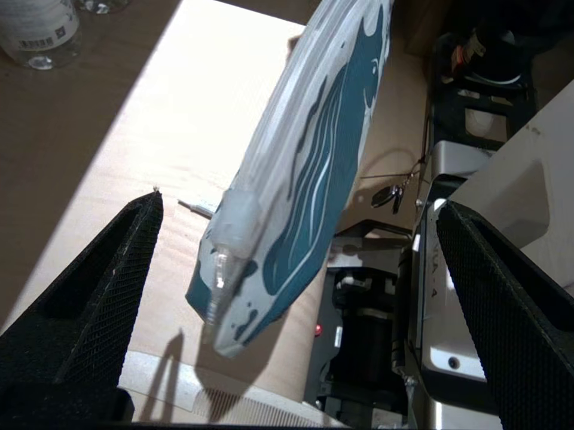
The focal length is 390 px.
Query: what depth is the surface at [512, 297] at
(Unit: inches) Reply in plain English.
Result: The distance between the lens and the surface at [512, 297] is 3.5 inches.
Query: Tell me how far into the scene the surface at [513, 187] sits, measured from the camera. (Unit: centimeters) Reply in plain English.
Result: The surface at [513, 187] appears at a camera distance of 32.4 centimeters.
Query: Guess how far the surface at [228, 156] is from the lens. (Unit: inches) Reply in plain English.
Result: The depth of the surface at [228, 156] is 13.3 inches.
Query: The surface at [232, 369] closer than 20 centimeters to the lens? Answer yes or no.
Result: No
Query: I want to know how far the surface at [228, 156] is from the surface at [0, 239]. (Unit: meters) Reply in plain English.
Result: Between the surface at [228, 156] and the surface at [0, 239], the distance is 0.184 meters.
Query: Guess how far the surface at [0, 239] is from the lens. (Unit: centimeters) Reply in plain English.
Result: The camera sees the surface at [0, 239] at a depth of 27.0 centimeters.
